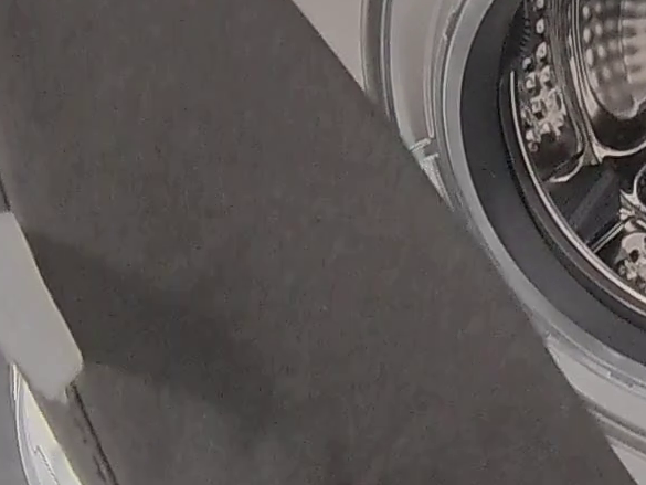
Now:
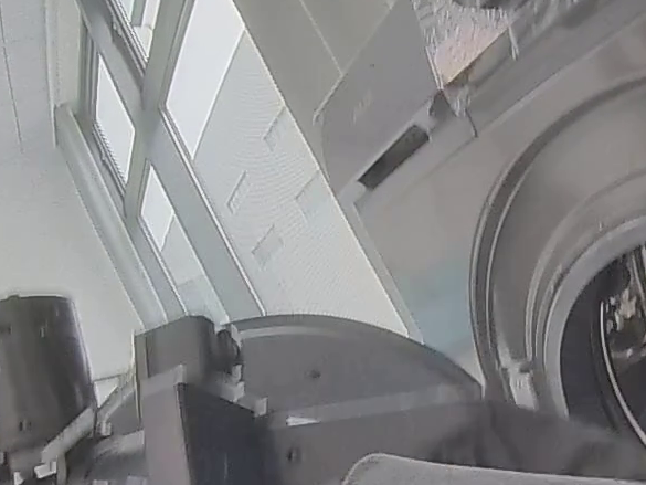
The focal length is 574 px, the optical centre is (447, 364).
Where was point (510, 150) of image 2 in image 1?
out of view
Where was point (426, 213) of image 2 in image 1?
out of view
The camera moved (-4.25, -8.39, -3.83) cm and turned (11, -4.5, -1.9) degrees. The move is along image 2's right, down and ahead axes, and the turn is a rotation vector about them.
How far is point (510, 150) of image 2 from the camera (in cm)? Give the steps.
In image 1: out of view, so can't triangulate
Depth ≈ 36.6 cm
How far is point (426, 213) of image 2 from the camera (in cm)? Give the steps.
In image 1: out of view, so can't triangulate
Depth ≈ 46.5 cm
